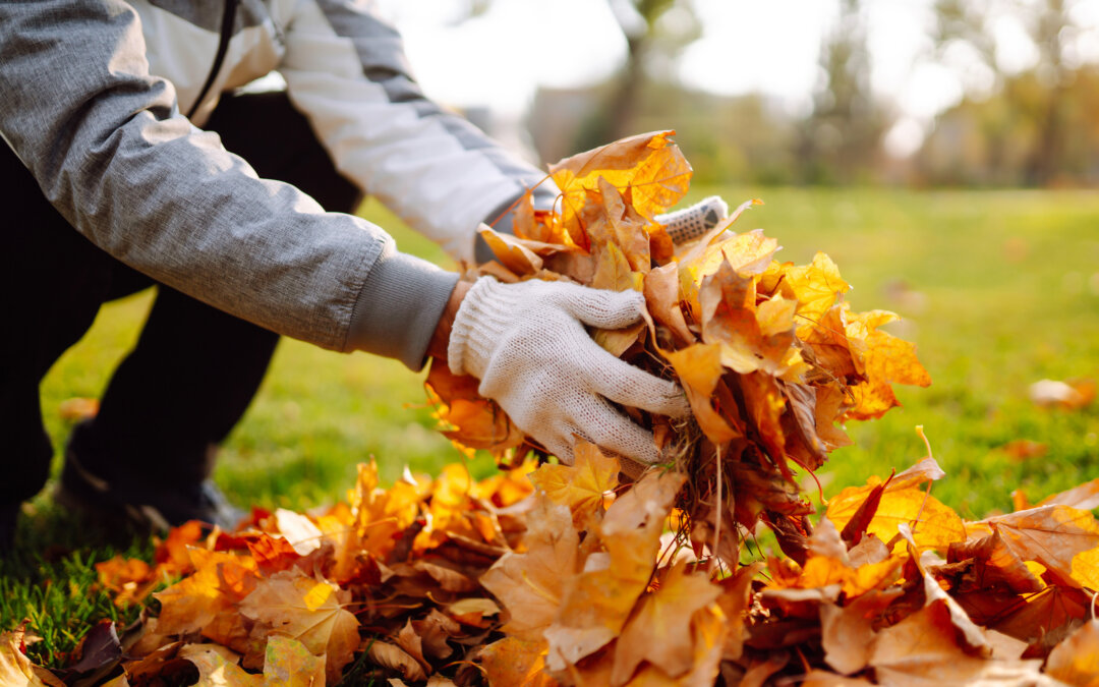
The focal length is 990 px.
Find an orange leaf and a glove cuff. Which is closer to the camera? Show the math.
Orange leaf: pixel (614, 572), depth ≈ 66.0 cm
Glove cuff: pixel (480, 326), depth ≈ 80.6 cm
Comparison: 66.0 < 80.6
Closer to the camera: orange leaf
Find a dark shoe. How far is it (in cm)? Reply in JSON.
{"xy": [139, 499], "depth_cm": 115.9}
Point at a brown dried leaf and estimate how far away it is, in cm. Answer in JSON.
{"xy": [536, 572], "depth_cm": 71.7}
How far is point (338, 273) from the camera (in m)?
0.81
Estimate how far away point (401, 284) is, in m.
0.83
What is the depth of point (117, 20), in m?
0.85
